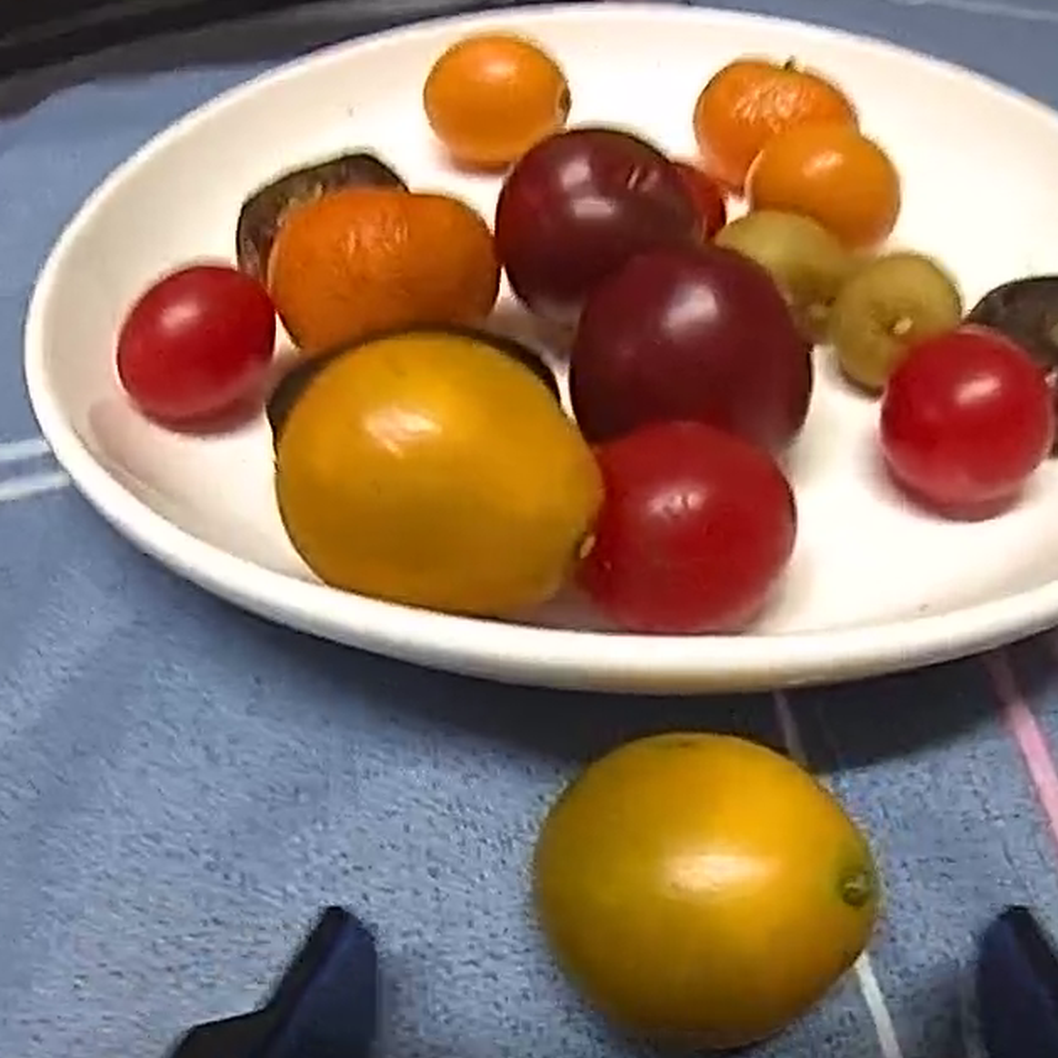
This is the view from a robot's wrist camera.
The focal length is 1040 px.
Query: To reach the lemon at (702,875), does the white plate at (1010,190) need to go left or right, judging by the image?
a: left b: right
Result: a
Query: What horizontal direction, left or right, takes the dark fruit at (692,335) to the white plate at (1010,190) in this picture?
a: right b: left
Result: a
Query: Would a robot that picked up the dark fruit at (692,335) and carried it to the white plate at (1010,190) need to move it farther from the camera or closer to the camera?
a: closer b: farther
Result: b
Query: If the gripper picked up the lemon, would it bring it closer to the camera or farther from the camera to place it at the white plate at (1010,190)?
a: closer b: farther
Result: b
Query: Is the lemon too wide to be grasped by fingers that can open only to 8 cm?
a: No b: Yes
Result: a
